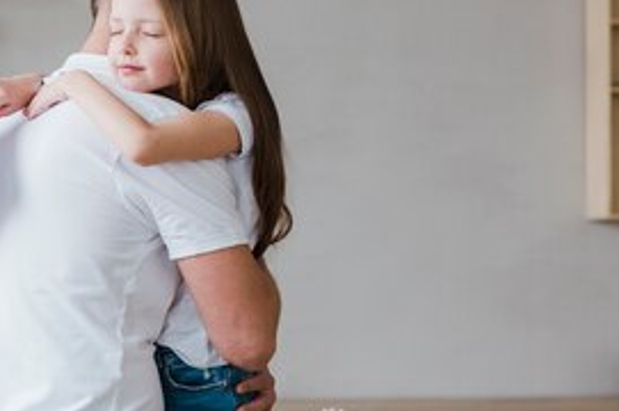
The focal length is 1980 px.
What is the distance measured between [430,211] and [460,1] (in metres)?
0.50

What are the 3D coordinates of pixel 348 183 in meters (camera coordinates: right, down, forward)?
(0.09, -0.05, 4.60)

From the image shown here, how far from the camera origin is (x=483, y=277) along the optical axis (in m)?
4.69

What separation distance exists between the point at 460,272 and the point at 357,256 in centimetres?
26

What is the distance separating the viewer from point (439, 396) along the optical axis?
4.64 metres

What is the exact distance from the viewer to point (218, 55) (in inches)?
94.9

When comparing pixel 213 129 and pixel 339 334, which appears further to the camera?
pixel 339 334

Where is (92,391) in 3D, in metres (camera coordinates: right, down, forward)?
(-0.25, 0.21, 2.26)

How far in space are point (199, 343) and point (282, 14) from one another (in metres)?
2.22

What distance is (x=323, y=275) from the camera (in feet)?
15.0

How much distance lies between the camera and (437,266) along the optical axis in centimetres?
466

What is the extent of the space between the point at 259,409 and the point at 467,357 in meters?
2.27

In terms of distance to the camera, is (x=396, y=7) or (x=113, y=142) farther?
(x=396, y=7)

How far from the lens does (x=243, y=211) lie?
2.46 metres

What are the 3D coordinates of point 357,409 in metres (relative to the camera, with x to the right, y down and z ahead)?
(0.10, 0.44, 4.26)

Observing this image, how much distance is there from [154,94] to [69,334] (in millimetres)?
320

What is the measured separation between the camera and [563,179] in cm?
475

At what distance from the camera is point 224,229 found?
2320 millimetres

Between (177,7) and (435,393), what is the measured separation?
2.43 m

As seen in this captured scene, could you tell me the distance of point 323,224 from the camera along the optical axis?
4582mm

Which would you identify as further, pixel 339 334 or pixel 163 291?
pixel 339 334
